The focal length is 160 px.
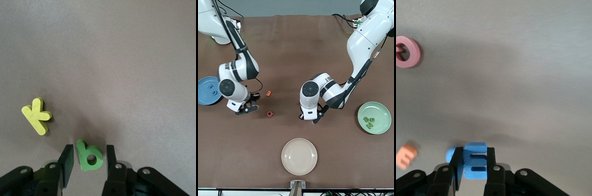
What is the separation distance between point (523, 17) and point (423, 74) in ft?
0.40

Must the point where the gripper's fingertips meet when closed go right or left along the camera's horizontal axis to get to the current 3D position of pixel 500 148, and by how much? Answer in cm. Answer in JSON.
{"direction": "right", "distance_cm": 2.7}

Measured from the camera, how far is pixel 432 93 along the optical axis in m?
0.18

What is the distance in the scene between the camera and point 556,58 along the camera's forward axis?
166mm

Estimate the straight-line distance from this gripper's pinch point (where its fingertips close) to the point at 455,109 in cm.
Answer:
5.8

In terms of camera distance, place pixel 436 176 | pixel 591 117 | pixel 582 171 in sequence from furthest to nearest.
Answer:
pixel 582 171, pixel 591 117, pixel 436 176

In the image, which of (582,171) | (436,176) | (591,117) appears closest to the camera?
(436,176)

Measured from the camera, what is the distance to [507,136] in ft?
0.64

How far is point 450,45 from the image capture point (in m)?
0.17

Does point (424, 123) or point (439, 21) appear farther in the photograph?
point (424, 123)

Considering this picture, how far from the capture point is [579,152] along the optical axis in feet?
0.64

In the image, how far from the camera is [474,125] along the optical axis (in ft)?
0.63

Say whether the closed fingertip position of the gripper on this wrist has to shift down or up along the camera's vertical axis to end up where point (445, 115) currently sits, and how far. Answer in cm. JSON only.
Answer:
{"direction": "up", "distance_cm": 3.9}

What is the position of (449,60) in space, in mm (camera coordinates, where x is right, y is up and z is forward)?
(-48, 41, 170)

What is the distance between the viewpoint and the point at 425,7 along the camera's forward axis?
0.16 meters

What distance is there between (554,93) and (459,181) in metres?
0.13

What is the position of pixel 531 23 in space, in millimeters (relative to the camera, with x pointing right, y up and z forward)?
(36, 74, 157)

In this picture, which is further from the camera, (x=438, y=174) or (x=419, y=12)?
(x=419, y=12)

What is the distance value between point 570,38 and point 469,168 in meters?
0.16

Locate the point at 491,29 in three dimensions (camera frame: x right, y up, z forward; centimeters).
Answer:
(-0.3, 6.9, 16.0)

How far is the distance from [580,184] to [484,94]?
17.2 centimetres

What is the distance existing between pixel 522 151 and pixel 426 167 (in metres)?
0.13

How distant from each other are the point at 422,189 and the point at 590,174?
20.1 centimetres

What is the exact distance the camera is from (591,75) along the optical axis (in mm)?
169

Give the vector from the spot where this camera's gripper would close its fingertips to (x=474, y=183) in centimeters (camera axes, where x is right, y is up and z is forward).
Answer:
(-0.6, -5.9, 5.4)

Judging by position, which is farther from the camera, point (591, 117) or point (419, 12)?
point (591, 117)

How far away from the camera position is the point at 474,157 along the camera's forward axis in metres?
0.15
